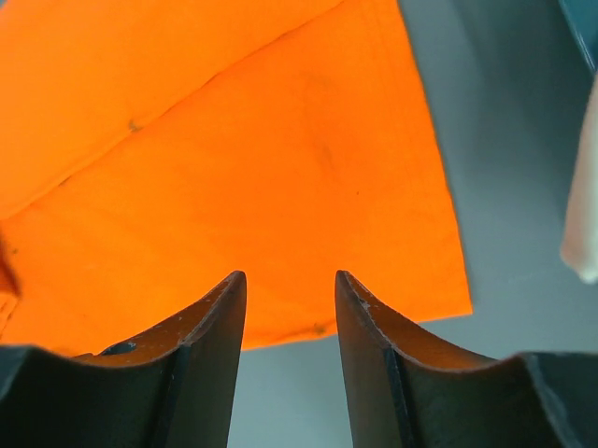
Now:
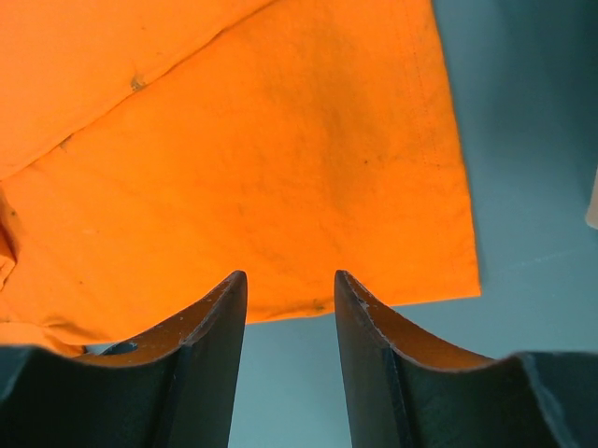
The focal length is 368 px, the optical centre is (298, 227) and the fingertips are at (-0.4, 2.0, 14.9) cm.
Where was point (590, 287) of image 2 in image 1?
[574, 299]
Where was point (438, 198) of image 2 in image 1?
[428, 223]
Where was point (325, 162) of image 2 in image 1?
[319, 194]
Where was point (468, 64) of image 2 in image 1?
[448, 101]
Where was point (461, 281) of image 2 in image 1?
[454, 300]
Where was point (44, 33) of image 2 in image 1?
[41, 79]
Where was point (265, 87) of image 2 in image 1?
[258, 126]
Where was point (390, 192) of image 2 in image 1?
[382, 220]
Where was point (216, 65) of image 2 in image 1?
[210, 107]
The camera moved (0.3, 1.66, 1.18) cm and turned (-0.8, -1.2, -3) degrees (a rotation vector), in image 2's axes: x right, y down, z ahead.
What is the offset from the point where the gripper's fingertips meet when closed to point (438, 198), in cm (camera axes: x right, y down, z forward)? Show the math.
Match in image 1: (428, 223)
Lens distortion: small
Corrected for the turn = (428, 223) rotated by (0.8, 1.2, 3) degrees = (437, 225)
Disparity in y = 225 − 198 = 27 px
Pixels from centre = 225 − 227 = -2 px
Depth = (focal length × move down − pixels from centre × move ahead) / disparity = (368 × 1.66 − (-2) × 1.18) / 27 = (610.88 − (-2.36)) / 27 = 613.24 / 27 = 22.7 cm
Right of the camera = (x − centre x) × depth / focal length = (438 − 298) × 22.7 / 368 = 8.6 cm
Down from the camera = (y − centre y) × depth / focal length = (198 − 227) × 22.7 / 368 = -1.8 cm
From the fingertips = (right, down, depth) − fingertips = (8.6, -1.8, 22.7) − (-0.4, 2.0, 14.9) = (9.0, -3.8, 7.8) cm
Would the fingertips close on that exact spot? no
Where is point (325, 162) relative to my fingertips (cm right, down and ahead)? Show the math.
Match in image 1: (319, 194)
Lens distortion: small
Corrected for the turn = (319, 194) rotated by (0.8, 1.2, 3) degrees = (329, 190)
Disparity in y = 190 − 162 = 28 px
Pixels from centre = 190 − 227 = -37 px
Depth = (focal length × move down − pixels from centre × move ahead) / disparity = (368 × 1.66 − (-37) × 1.18) / 28 = (610.88 − (-43.66)) / 28 = 654.54 / 28 = 23.4 cm
Right of the camera = (x − centre x) × depth / focal length = (325 − 298) × 23.4 / 368 = 1.7 cm
Down from the camera = (y − centre y) × depth / focal length = (162 − 227) × 23.4 / 368 = -4.1 cm
From the fingertips = (right, down, depth) − fingertips = (1.7, -4.1, 23.4) − (-0.4, 2.0, 14.9) = (2.1, -6.1, 8.5) cm
Would the fingertips close on that exact spot? no
